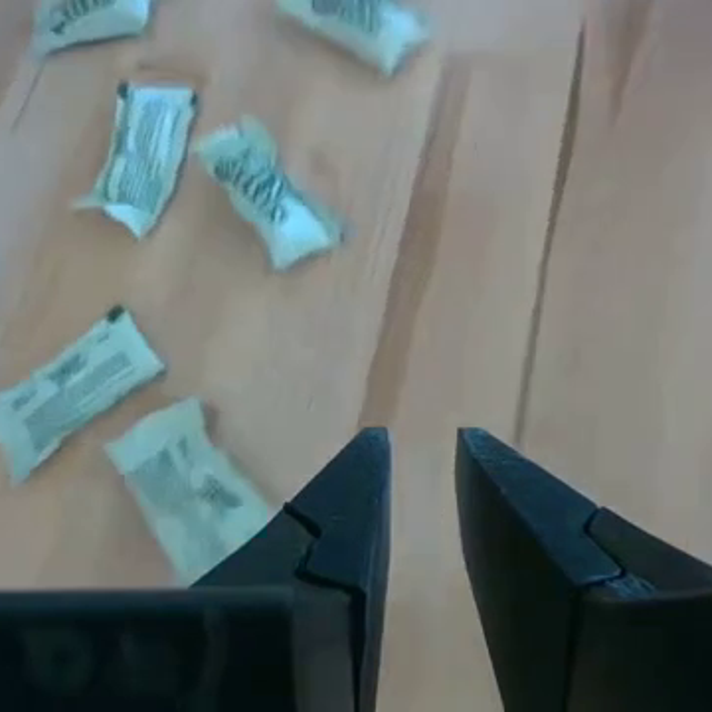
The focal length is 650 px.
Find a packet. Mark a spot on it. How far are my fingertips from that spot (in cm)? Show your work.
Where the fingertips would meet: at (435, 462), depth ~ 10.9 cm
Packet: at (36, 414), depth ~ 20.5 cm
Ahead = object depth - fingertip depth = 20.5 - 10.9 = 9.6 cm
Right of the fingertips ~ -11.8 cm
Down from the fingertips ~ 0.1 cm
Distance = sqrt(ahead**2 + right**2 + down**2) = sqrt(9.6**2 + (-11.8)**2 + 0.1**2) = 15.2 cm
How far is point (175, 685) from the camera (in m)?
0.036
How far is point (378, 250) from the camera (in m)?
0.201
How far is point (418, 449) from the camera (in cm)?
18.0
